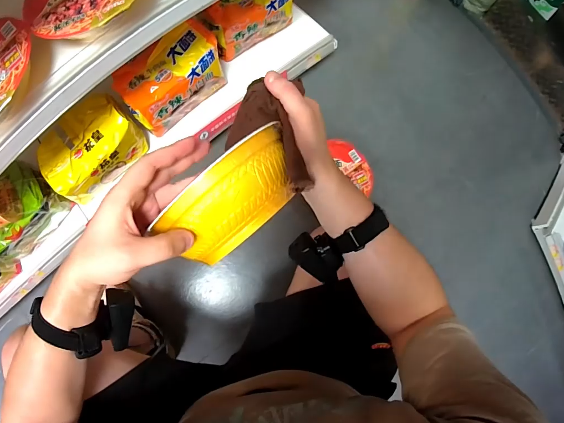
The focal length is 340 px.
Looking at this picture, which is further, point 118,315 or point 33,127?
point 33,127

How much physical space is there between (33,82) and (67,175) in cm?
24.5

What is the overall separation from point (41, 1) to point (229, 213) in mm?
383

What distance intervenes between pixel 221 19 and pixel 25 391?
28.43 inches

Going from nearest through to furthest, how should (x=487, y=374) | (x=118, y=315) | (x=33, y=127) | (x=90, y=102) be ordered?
(x=487, y=374) < (x=118, y=315) < (x=33, y=127) < (x=90, y=102)

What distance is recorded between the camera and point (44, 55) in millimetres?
348

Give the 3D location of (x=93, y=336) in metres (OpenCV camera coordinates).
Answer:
(-0.175, 0.122, 0.274)

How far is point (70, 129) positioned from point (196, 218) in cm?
47.6

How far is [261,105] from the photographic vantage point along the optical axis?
1.084 ft

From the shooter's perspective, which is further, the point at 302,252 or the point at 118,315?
the point at 302,252

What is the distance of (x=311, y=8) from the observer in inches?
43.72

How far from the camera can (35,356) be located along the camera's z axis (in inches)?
9.32

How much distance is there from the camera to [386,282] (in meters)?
0.364

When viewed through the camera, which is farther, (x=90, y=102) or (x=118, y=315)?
(x=90, y=102)

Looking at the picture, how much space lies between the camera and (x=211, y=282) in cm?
83.2

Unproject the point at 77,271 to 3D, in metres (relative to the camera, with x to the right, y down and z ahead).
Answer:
(-0.171, 0.053, 0.249)

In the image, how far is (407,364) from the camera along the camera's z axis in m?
0.321

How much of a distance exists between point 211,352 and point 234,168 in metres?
0.685

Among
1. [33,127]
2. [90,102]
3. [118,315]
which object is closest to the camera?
[118,315]

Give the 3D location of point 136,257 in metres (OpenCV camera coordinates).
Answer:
(-0.110, 0.035, 0.241)

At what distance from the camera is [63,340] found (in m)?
0.256

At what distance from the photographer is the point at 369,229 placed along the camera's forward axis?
1.180 ft

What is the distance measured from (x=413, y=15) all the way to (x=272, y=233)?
3.214ft
